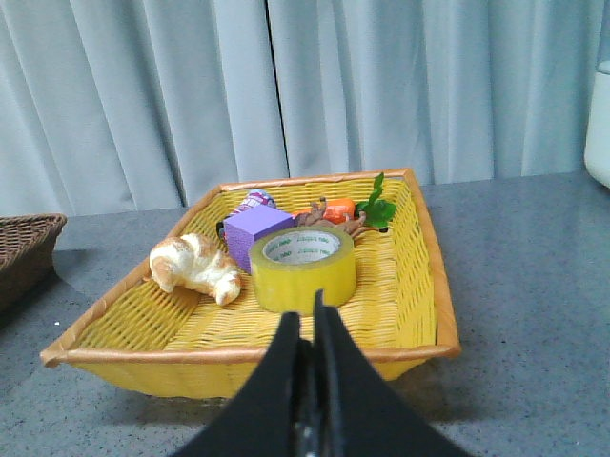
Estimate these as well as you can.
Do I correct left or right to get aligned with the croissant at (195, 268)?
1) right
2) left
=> 2) left
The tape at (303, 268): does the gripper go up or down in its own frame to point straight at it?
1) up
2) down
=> 2) down
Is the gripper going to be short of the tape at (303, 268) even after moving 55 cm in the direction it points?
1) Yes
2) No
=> 2) No
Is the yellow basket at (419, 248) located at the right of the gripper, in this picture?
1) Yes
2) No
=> 1) Yes
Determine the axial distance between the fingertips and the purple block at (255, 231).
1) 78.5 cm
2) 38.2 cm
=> 2) 38.2 cm
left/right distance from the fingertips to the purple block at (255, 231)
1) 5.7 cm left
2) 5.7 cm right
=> 1) 5.7 cm left
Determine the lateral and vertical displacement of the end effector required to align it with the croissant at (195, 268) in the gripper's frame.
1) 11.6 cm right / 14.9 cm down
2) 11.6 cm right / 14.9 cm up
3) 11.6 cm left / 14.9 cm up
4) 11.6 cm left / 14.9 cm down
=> 4) 11.6 cm left / 14.9 cm down
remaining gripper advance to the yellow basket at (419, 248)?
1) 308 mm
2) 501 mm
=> 1) 308 mm
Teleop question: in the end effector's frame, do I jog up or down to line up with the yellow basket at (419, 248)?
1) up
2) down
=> 2) down
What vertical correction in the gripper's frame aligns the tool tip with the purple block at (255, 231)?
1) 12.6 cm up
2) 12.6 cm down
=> 2) 12.6 cm down
